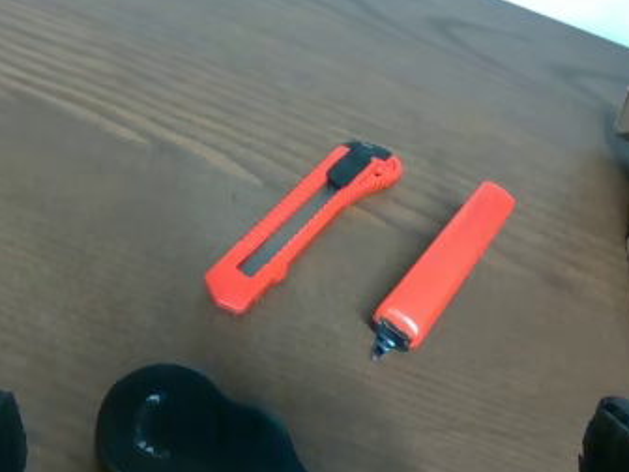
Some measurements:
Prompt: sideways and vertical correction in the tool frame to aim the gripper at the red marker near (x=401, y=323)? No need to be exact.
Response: 4 cm right, then 8 cm down.

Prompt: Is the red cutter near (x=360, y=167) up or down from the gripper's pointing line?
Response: Down.

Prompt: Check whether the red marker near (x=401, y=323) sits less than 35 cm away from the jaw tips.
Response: Yep.

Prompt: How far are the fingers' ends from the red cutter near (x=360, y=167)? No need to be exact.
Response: 24 cm.

